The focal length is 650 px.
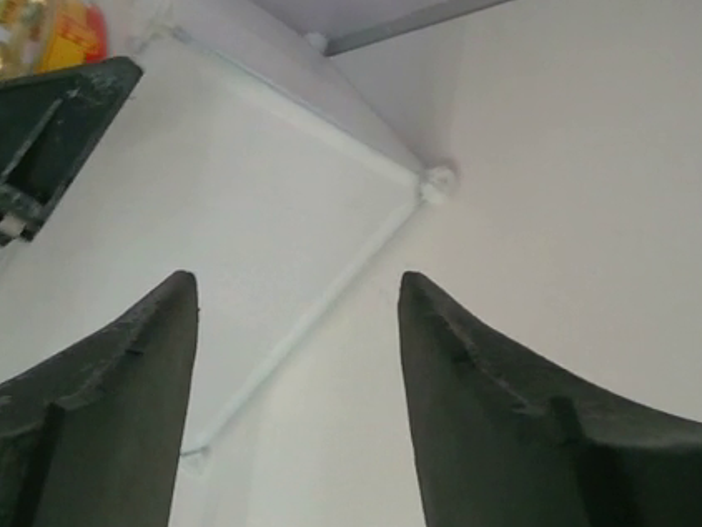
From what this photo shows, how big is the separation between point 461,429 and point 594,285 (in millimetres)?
424

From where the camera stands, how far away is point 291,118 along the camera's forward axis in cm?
47.8

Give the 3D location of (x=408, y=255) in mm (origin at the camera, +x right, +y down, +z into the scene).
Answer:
(52, -9, 604)

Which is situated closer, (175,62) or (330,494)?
(175,62)

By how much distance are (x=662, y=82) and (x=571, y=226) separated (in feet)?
0.412

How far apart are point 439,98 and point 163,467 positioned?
1.856ft

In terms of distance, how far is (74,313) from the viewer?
513 millimetres

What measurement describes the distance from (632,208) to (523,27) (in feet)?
0.697

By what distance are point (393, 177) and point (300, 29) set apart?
314 millimetres

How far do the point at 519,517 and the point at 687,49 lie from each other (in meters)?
0.509

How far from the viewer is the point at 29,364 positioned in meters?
0.527

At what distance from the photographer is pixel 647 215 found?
18.48 inches

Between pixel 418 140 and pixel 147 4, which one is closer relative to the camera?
pixel 147 4

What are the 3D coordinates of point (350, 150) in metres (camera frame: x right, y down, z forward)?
(-0.001, -0.092, 0.523)

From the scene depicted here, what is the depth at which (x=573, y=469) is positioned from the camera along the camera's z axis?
5.3 cm

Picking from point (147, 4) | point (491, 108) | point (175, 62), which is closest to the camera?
point (147, 4)

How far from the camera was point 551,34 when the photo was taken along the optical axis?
1.858 feet

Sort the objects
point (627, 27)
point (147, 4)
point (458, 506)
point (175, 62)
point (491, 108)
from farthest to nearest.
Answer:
point (491, 108), point (627, 27), point (175, 62), point (147, 4), point (458, 506)

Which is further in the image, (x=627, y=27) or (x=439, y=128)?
(x=439, y=128)

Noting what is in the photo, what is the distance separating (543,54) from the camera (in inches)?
22.29

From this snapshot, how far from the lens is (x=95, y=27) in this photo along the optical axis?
1.295 feet

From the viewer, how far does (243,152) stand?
0.478m

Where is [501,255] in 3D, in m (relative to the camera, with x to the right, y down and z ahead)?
(0.122, -0.008, 0.540)
